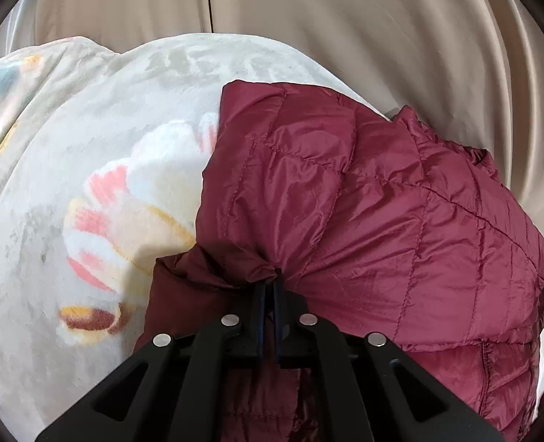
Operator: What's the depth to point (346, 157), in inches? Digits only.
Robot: 6.1
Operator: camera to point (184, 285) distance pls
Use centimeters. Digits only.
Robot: 10.2
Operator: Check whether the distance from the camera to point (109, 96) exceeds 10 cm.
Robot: Yes
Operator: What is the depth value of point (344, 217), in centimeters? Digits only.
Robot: 13.1
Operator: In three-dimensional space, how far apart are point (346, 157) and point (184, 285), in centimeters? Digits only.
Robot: 13.7
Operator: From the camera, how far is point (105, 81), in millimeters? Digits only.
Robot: 209
